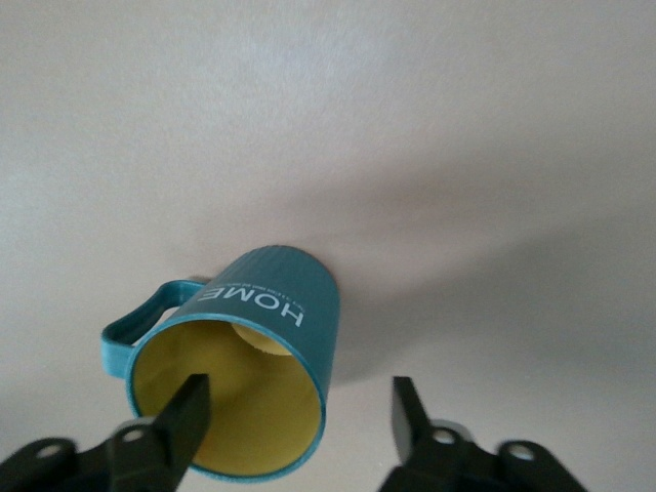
Between the spot at pixel <145, 434> and the cup at <277, 297>, how far is it in m? No need to be exact.

A string stretched from the cup at <277, 297> to the spot at pixel <145, 434> would measure 0.07 metres.

Find which of the spot at pixel <172, 333> and the spot at pixel <200, 216> lies farther from the camera.

As for the spot at pixel <172, 333> and the spot at pixel <200, 216>, the farther away is the spot at pixel <200, 216>.

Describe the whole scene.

A teal mug with a yellow inside and white lettering rests on a plain, pale surface, with its opening facing the camera. Two black gripper fingers reach in from the bottom edge, one of them in front of the mug's opening. A soft shadow stretches off to the right.

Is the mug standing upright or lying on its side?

Lying on its side

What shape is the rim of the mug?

Round

Estimate the distance from the camera to the cup at <277, 297>. [m] No need to be exact.

The distance between the lens and the cup at <277, 297> is 0.17 metres.

the depth at the spot at pixel <425, 450> in m? No need to be exact.

The camera sees the spot at pixel <425, 450> at a depth of 0.10 metres.

